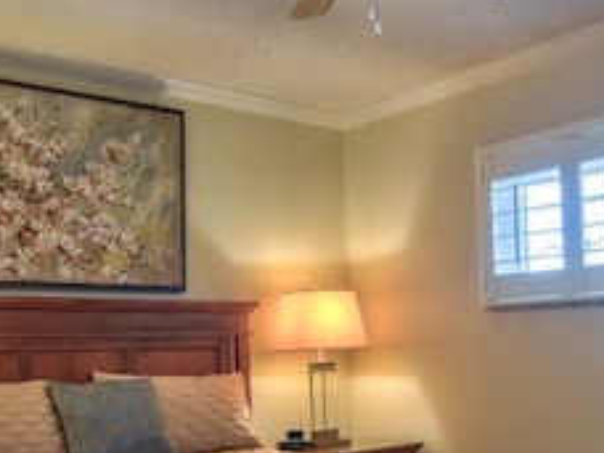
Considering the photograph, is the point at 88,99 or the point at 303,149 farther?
the point at 303,149

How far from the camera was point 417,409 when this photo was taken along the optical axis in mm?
4053

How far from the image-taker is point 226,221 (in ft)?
13.8

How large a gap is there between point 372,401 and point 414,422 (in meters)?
0.31

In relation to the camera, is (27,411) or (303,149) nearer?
(27,411)

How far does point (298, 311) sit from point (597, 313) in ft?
4.45

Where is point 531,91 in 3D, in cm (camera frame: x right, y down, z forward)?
(97, -56, 368)

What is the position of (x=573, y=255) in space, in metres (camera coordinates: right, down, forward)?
(1.09, 0.12, 3.41)

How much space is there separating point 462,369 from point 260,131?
4.99 feet

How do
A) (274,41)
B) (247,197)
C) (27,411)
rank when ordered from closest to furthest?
1. (27,411)
2. (274,41)
3. (247,197)

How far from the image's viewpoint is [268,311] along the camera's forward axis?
4.25m

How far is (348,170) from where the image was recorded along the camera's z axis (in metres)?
4.63

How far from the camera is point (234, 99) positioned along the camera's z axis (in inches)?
168

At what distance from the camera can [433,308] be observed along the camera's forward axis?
13.2ft

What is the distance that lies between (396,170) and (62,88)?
1.57 m

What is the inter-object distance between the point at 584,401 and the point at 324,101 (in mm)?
1981

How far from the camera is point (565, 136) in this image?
3.49 metres

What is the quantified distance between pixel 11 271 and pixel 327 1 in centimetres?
175

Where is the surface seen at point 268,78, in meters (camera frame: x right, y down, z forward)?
(-0.13, -0.65, 4.06)

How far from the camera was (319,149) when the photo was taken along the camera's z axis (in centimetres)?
458

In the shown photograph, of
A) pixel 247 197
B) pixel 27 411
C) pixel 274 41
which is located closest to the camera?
pixel 27 411

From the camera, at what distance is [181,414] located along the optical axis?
3331 mm

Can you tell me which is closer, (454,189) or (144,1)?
(144,1)
